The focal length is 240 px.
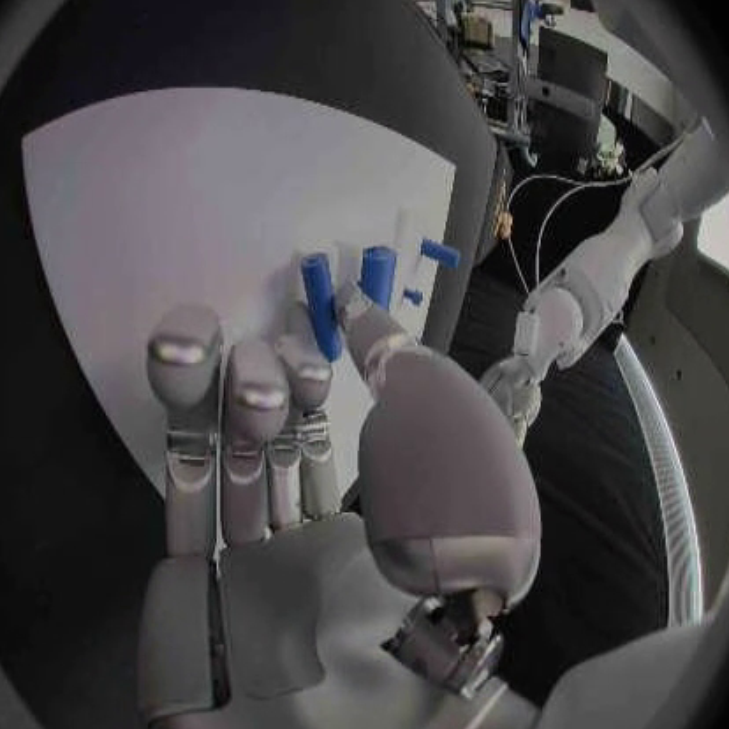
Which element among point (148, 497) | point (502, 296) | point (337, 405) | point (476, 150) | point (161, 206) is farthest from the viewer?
point (502, 296)

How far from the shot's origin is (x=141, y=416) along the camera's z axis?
2.95 inches

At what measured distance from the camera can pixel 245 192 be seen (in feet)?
0.290

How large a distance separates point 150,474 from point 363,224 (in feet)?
0.614

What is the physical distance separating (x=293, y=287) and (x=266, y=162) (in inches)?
2.31

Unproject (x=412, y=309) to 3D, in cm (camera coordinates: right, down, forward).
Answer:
(6.6, -6.0, 31.5)

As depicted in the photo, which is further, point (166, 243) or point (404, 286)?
point (404, 286)

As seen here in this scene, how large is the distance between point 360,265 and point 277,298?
7.8 centimetres

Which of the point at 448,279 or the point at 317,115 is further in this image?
the point at 448,279

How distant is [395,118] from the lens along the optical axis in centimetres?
15.5

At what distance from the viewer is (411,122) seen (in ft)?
0.565

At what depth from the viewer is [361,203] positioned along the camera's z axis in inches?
6.19

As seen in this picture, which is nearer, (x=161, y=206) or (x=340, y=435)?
(x=161, y=206)

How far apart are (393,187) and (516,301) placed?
89.58 inches

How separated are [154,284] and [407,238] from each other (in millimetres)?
220

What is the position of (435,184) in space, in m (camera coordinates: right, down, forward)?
(0.088, -0.171, 0.249)

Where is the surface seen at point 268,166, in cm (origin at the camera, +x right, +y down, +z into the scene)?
(-4.3, -7.6, 9.2)

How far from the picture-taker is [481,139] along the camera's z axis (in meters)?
0.362

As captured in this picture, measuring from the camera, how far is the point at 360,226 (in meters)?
0.164

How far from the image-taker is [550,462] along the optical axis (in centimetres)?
99.0

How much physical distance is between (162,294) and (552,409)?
1686 millimetres

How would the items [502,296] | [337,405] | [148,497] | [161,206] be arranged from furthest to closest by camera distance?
[502,296], [337,405], [148,497], [161,206]

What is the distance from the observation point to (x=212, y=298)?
9.3 cm
